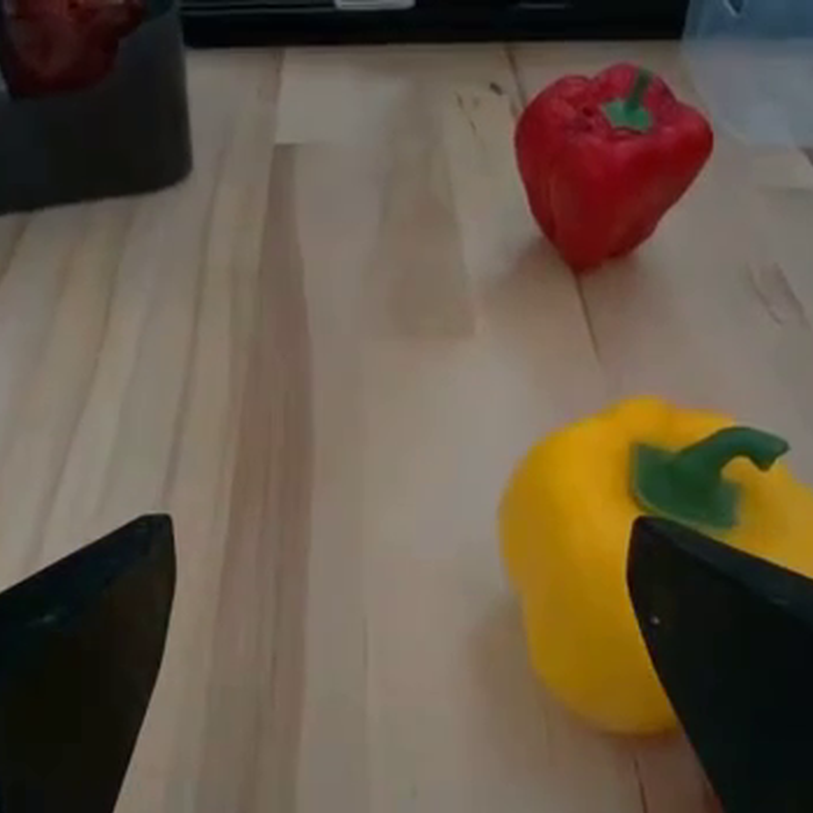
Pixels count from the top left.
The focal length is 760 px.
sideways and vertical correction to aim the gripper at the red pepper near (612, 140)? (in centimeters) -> right: 8.8 cm; up: 6.0 cm
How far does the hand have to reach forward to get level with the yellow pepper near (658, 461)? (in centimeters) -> 6.1 cm
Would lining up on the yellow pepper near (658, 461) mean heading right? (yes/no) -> yes
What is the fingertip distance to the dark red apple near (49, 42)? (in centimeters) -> 31.4 cm
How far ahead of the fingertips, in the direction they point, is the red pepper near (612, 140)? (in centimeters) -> 20.2 cm
